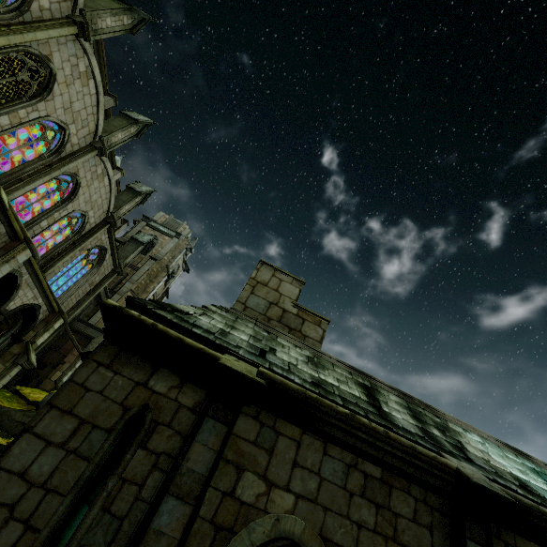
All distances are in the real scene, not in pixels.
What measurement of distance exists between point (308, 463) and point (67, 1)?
1966 cm

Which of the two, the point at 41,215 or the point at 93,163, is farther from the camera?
the point at 93,163

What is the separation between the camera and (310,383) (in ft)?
15.9

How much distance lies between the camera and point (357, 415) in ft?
14.9

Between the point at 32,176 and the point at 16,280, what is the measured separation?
5.29 metres

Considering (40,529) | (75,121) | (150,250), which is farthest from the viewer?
(150,250)

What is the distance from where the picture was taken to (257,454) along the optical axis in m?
3.74

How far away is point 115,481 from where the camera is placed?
3.30m

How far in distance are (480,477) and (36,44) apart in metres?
20.3

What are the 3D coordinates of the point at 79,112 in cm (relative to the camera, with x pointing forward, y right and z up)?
(1681, -1037, 858)

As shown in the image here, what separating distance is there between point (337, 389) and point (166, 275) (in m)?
30.9

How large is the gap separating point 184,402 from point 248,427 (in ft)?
3.00

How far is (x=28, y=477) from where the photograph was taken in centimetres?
314

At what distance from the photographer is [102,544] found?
2975 millimetres

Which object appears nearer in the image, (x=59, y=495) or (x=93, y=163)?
(x=59, y=495)

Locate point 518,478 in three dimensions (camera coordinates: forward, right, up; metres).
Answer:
(5.12, 4.42, -3.72)

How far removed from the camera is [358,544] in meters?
3.43

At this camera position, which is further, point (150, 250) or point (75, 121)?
point (150, 250)

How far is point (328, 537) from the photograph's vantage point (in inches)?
134

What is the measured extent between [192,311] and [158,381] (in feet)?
5.14

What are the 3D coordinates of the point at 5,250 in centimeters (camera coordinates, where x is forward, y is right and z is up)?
(1275, -1098, 91)

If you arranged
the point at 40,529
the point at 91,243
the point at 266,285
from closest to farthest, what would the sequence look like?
1. the point at 40,529
2. the point at 266,285
3. the point at 91,243

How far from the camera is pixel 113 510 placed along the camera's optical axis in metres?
3.14
